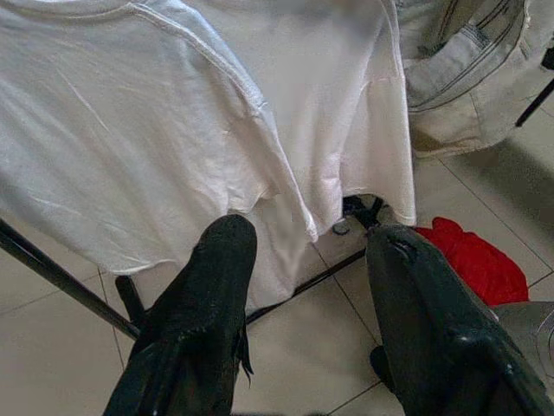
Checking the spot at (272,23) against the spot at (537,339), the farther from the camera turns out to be the spot at (537,339).
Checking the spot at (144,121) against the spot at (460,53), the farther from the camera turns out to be the spot at (460,53).
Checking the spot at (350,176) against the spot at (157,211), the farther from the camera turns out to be the spot at (350,176).
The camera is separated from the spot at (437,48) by 485 millimetres.
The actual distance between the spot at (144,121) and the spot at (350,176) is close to 260 millimetres.
